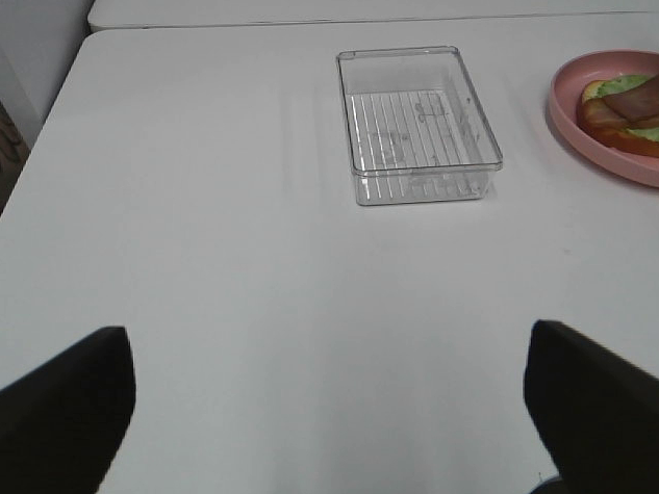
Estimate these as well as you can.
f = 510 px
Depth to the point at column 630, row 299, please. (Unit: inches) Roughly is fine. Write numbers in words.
sixteen inches
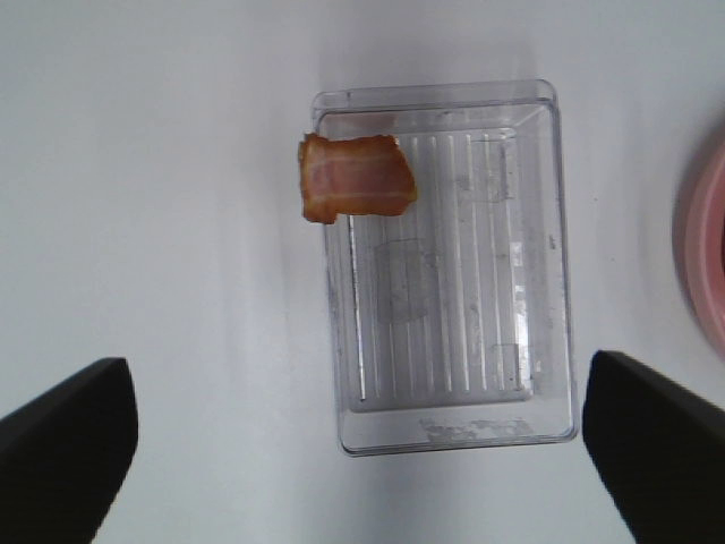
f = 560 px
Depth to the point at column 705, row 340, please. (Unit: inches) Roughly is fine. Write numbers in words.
fourteen inches
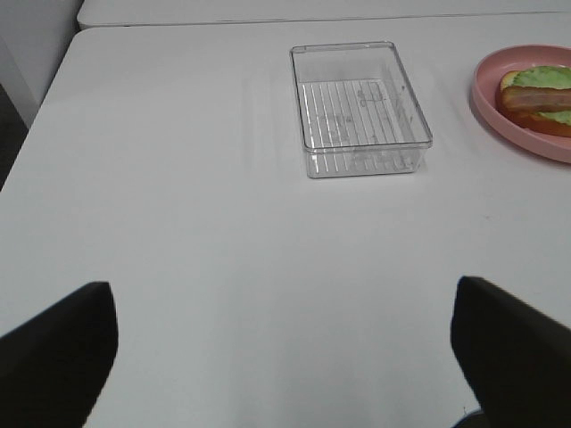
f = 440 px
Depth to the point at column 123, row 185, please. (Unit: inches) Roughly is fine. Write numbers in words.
nineteen inches
